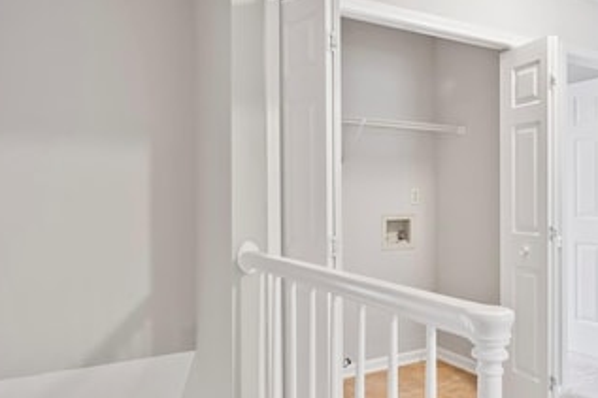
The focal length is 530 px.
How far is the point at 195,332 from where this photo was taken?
2.81m

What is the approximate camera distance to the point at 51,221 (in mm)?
2592

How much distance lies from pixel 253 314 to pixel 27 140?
51.1 inches

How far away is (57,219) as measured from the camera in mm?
2601

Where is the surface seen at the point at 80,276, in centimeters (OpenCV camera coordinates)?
(-100, 36, 264)

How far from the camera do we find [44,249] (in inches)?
102

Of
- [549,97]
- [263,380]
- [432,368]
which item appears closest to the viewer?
[432,368]

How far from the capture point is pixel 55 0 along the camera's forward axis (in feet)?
8.36

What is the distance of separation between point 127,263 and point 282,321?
954 mm

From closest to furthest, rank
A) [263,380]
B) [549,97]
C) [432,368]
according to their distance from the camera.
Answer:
[432,368] < [263,380] < [549,97]

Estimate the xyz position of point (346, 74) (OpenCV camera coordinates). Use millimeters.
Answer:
(333, -844, 3531)

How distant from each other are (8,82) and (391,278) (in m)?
2.50

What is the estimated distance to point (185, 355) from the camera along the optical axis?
9.13 feet

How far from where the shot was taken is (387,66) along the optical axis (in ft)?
12.0

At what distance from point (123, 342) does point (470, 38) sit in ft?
7.66

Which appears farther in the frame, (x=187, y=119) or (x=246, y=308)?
(x=187, y=119)

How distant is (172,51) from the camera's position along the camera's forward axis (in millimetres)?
2748

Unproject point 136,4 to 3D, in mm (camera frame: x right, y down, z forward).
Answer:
(-776, -955, 2681)

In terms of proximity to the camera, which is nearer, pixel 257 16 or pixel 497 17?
pixel 257 16

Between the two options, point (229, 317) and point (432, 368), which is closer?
point (432, 368)

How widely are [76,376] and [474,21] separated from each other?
2.64 metres

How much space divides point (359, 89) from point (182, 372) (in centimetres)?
206

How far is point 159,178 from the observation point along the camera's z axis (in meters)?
2.75
